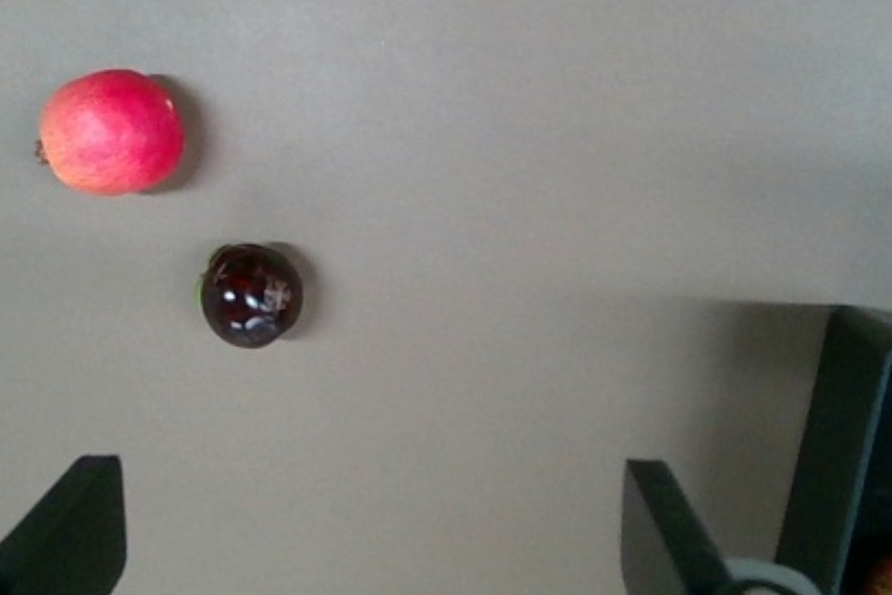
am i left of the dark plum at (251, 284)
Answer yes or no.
No.
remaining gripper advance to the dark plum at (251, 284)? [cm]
32.5 cm.
